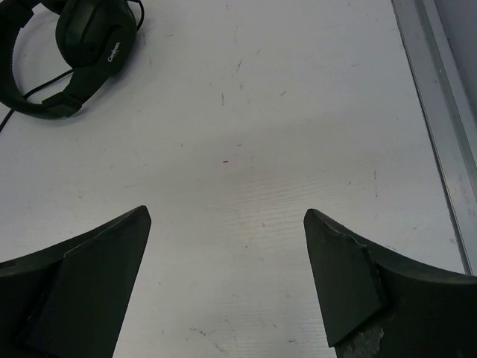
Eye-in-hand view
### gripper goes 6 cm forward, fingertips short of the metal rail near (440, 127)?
yes

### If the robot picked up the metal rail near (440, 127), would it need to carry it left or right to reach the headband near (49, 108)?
left

